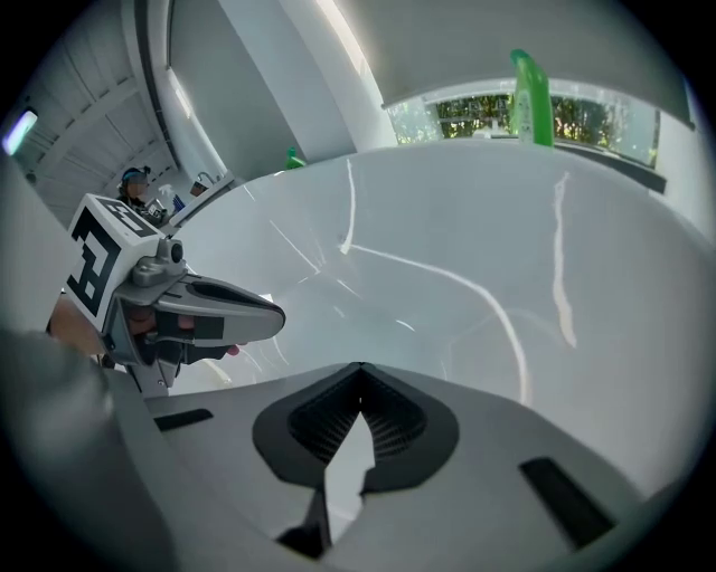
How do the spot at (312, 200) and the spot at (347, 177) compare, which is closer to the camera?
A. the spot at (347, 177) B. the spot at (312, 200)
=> A
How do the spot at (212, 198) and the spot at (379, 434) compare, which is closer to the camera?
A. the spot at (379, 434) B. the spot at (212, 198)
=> A
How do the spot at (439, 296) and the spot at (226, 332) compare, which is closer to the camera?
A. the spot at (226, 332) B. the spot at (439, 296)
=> A
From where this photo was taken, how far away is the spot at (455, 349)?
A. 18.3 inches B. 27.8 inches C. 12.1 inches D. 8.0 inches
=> C
